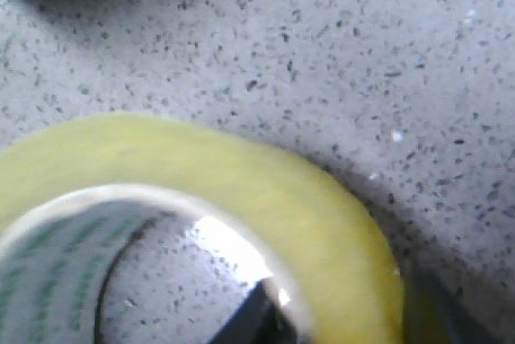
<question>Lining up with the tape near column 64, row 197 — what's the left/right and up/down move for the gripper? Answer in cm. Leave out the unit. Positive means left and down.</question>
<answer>+6.1, -2.2</answer>
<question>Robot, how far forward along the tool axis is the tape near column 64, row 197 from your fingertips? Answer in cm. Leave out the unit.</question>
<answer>1.2</answer>
